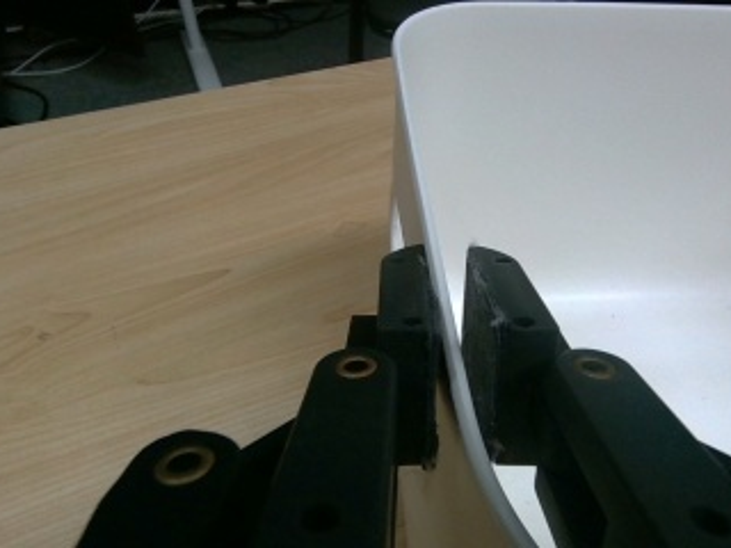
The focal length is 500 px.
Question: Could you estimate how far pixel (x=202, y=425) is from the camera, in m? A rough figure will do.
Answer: 0.22 m.

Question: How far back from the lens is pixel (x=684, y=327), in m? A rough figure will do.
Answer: About 0.24 m.

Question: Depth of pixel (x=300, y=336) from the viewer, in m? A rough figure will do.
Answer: Roughly 0.25 m.

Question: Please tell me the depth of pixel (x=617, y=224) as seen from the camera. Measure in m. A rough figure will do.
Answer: Estimated at 0.24 m.

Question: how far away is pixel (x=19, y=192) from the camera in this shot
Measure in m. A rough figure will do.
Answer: Its depth is about 0.32 m.

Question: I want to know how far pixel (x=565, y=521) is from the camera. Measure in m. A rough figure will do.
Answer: Its depth is about 0.07 m.

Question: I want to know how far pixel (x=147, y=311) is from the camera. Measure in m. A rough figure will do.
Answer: The depth is 0.26 m.

